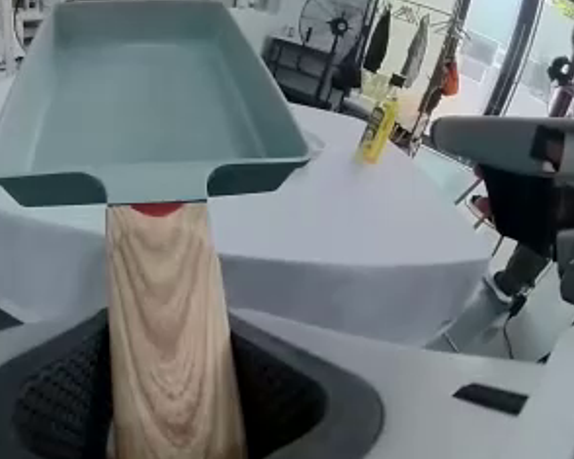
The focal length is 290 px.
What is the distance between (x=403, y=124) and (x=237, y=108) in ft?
12.450

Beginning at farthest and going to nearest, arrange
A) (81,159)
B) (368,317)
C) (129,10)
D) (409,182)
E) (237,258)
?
(409,182)
(368,317)
(237,258)
(129,10)
(81,159)

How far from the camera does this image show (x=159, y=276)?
0.297ft

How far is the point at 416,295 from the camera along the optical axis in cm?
51.3

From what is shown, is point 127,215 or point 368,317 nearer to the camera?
point 127,215

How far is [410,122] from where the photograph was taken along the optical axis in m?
3.476

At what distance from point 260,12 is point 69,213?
3.611 meters

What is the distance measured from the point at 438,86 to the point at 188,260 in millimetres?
3676

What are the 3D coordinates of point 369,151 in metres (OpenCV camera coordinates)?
(0.196, -0.171, 0.695)

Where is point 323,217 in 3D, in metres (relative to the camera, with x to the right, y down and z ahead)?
(0.055, -0.017, 0.472)

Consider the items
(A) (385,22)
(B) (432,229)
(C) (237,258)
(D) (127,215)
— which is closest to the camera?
(D) (127,215)

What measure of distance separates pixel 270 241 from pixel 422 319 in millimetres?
359

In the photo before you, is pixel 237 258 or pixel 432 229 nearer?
pixel 237 258

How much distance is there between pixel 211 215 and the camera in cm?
38.4

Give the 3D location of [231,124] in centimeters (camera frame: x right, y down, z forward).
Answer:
(-2.9, -5.9, 15.7)

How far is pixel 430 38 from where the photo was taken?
2972mm

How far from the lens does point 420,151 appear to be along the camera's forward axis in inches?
141.69

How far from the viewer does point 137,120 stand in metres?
0.140

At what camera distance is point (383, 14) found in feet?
9.182

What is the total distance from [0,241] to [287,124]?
0.392m

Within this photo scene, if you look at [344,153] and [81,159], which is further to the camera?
[344,153]

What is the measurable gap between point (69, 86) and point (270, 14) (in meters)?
3.780

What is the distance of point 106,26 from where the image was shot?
15.3 cm
